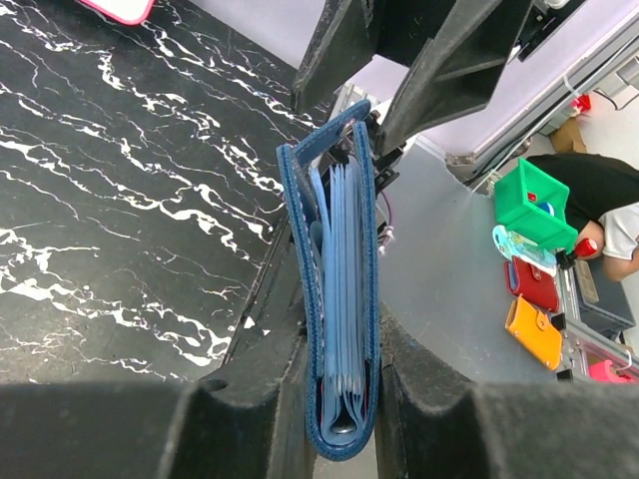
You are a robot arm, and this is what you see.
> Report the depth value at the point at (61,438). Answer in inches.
Somewhere near 1.2 inches.
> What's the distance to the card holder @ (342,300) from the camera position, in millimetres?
I'd estimate 98 millimetres.
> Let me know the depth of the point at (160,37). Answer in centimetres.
Looks like 63.7 centimetres.
